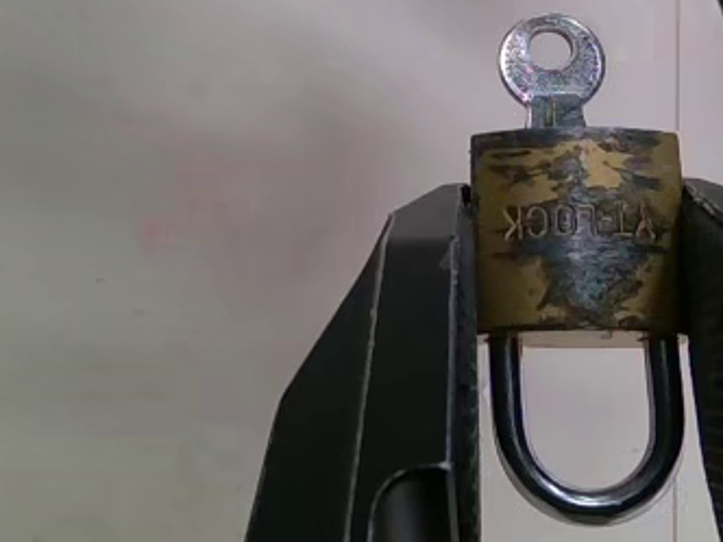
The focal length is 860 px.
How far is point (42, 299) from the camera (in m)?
0.118
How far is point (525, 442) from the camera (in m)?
0.091
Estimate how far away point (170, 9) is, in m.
0.146
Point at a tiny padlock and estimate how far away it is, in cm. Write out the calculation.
Pixel: (578, 203)
Edge pixels: (576, 22), (576, 521)
Apparent span = 521 - 22 = 499 px
Physical span: about 5.7 cm
Depth = focal length * physical span / apparent span = 860 * 5.7 / 499 = 9.8 cm
